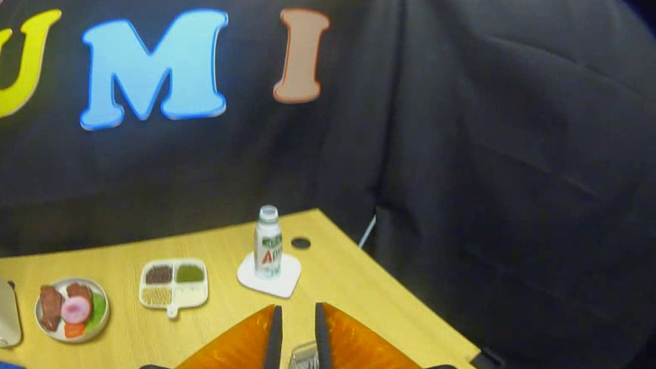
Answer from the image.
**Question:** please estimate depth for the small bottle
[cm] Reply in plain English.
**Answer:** The camera is separated from the small bottle by 51.4 cm.

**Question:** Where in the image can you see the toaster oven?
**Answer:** This photo doesn't show any toaster oven.

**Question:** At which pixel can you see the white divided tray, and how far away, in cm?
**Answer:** column 174, row 284, 47.9 cm

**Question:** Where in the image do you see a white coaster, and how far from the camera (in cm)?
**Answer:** column 268, row 276, 56.4 cm

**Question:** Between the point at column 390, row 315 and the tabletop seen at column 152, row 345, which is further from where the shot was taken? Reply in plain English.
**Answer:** Comparing the tabletop seen at column 152, row 345 with the point at column 390, row 315, the object at greater depth is the point at column 390, row 315.

